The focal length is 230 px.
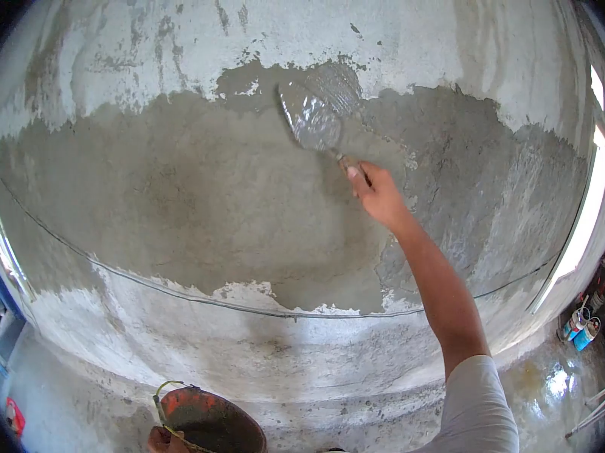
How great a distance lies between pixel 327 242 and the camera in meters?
0.598

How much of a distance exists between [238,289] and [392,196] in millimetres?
512

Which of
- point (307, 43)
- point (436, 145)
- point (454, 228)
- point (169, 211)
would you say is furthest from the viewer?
point (454, 228)

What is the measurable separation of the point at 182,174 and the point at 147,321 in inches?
26.03

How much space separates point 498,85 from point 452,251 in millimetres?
538

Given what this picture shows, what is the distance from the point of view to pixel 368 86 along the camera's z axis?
0.408m

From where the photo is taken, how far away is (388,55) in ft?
1.211

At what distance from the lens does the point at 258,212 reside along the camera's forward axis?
1.806 ft

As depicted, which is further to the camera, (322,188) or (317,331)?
(317,331)

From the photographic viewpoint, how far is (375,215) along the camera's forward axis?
38.1 cm

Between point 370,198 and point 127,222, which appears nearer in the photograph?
point 370,198

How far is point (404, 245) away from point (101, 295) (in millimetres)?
1092

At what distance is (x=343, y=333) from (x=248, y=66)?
0.859 m

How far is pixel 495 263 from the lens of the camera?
673 mm

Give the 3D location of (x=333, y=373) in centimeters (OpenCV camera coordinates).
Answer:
(14.8, 71.3, 96.4)

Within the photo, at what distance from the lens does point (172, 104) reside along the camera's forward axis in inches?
15.93

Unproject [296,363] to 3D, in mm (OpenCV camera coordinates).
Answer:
(-27, 594, 888)

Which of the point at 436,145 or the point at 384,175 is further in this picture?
the point at 436,145

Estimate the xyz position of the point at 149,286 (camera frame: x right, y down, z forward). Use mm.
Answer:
(-522, 200, 648)

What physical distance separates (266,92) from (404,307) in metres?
0.781

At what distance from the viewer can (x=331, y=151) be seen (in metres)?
0.456

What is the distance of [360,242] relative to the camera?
1.974 feet

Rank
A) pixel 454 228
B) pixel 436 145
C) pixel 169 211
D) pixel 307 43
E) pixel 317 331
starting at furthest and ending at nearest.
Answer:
pixel 317 331, pixel 454 228, pixel 169 211, pixel 436 145, pixel 307 43
